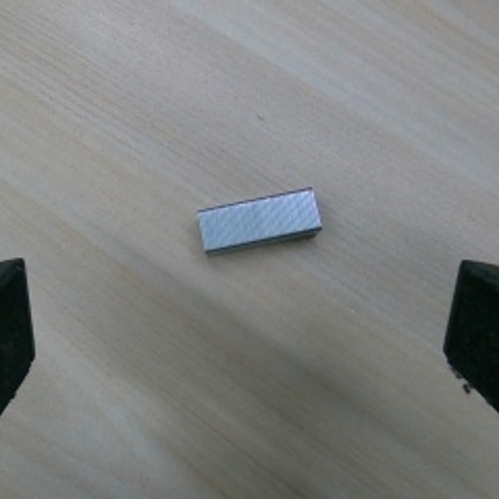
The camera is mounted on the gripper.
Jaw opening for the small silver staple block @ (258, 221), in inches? 0.5 inches
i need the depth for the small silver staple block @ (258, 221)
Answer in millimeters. 128 millimeters
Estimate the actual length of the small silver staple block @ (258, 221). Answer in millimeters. 35 millimeters
